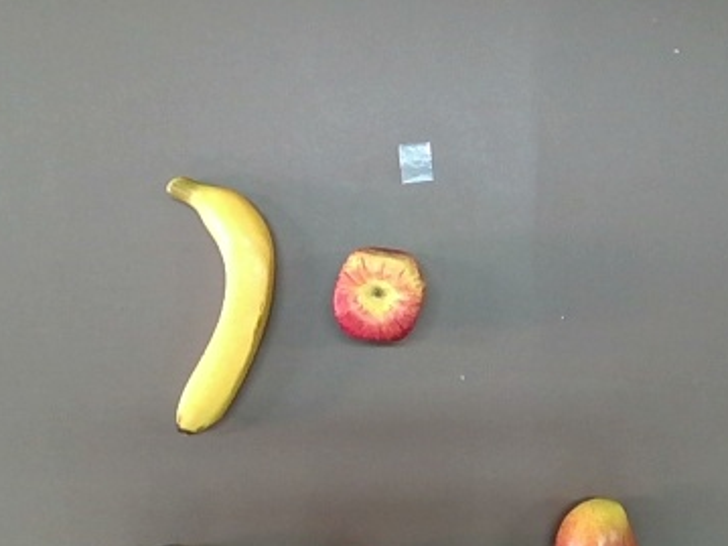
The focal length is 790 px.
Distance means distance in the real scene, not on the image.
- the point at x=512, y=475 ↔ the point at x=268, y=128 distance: 12.8 inches
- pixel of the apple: x=382, y=297
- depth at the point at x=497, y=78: 23.4 inches
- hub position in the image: Not visible
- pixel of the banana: x=232, y=305
